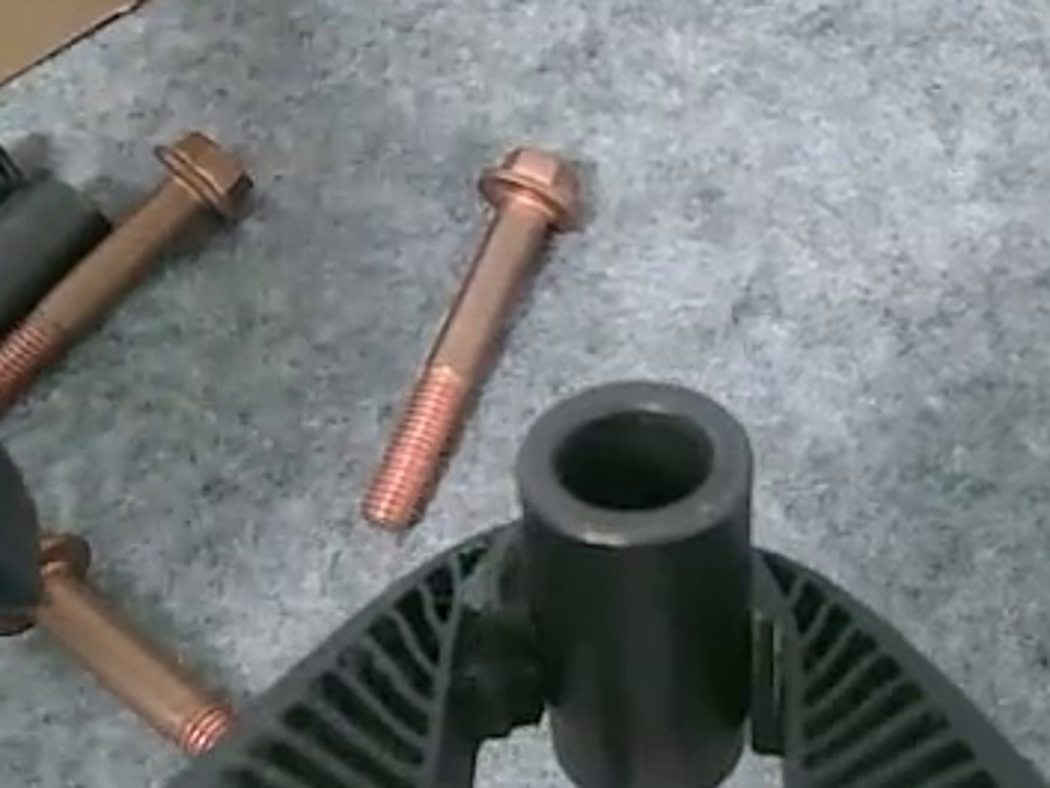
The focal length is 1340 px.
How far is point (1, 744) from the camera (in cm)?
23.1
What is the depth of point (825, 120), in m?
0.272
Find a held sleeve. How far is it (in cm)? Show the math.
Position in the image: (632, 581)
Opposite edges: (525, 599), (751, 592)
Size in pixels = √((751 - 525)² + (599 - 592)²) = 226 px
Physical size ≈ 1.9 cm
Depth = focal length · physical size / size in pixels = 1340 · 1.9 / 226 = 11.3 cm
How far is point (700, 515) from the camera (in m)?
0.109
